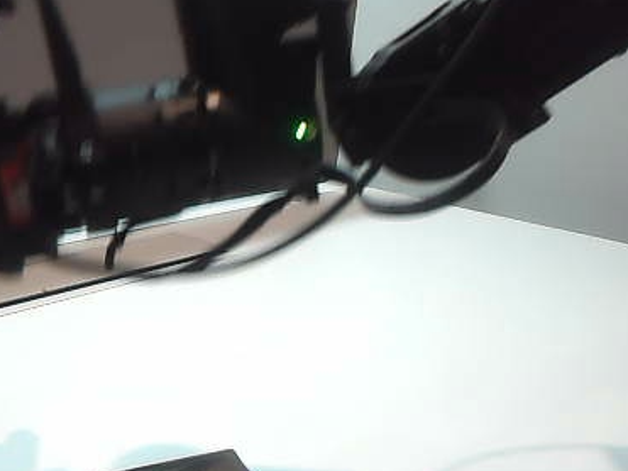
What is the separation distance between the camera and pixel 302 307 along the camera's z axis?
765mm

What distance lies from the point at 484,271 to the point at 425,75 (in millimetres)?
668

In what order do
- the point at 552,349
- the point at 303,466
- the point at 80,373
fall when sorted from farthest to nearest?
the point at 552,349 → the point at 80,373 → the point at 303,466

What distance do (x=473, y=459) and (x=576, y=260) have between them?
0.580m

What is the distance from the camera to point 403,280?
0.884m

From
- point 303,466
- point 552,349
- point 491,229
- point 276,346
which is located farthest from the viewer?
point 491,229

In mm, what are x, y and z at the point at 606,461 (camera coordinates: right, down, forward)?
(200, 155, 545)

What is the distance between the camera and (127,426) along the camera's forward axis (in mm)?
511

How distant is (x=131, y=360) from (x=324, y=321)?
8.01 inches

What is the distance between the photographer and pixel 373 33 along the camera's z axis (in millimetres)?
1312

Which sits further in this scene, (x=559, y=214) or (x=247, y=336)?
(x=559, y=214)

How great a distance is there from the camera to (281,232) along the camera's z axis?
1.027 metres

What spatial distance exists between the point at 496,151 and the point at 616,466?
1.071 feet

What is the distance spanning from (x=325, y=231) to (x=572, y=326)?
369 millimetres

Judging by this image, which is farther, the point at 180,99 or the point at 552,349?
the point at 552,349

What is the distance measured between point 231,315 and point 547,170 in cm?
67.0

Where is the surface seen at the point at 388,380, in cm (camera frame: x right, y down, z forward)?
(6.0, 11.7, 62.6)

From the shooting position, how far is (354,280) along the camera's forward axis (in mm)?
866

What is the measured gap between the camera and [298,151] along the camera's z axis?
314mm

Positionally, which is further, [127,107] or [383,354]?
[383,354]

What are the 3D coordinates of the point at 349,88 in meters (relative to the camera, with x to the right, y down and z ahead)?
(0.014, -0.059, 0.314)

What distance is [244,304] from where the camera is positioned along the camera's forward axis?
758 millimetres

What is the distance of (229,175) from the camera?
0.310 metres
